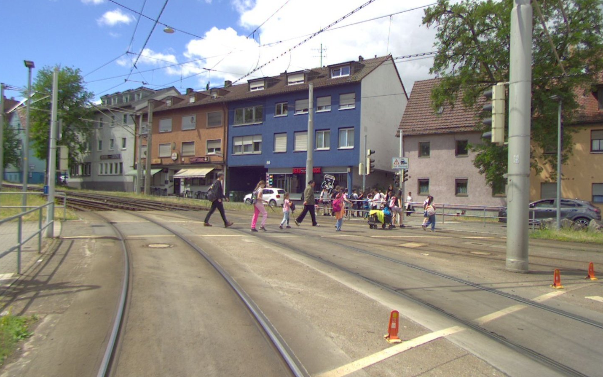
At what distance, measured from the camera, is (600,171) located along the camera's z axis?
25.3m

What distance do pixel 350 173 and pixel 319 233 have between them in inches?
858

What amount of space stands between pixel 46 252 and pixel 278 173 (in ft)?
102

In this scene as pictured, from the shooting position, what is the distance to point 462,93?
25939mm

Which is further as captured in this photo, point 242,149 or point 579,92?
point 242,149

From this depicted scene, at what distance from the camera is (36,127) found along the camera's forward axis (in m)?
48.9

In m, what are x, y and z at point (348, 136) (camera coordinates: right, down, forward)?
(3.78, -4.09, 34.24)

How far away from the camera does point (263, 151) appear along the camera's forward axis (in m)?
38.9

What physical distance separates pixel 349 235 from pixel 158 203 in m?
16.4

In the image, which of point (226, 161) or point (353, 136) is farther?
point (226, 161)

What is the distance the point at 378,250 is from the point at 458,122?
22436mm

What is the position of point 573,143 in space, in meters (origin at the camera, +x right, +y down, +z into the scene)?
(16.31, -2.61, 26.02)

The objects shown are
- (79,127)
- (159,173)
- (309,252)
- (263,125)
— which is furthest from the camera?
(79,127)

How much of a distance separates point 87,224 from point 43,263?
575 cm

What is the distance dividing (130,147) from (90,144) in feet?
28.3

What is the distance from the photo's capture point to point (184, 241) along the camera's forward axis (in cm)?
975

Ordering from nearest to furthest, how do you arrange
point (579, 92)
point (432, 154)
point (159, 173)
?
1. point (579, 92)
2. point (432, 154)
3. point (159, 173)

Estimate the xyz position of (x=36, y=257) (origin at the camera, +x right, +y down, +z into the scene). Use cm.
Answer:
(-486, 121, 742)

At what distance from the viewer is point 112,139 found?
52862 millimetres

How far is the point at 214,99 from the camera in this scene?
4165 centimetres

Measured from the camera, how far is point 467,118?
29560 millimetres

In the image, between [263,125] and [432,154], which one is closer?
[432,154]

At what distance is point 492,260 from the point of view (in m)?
8.83
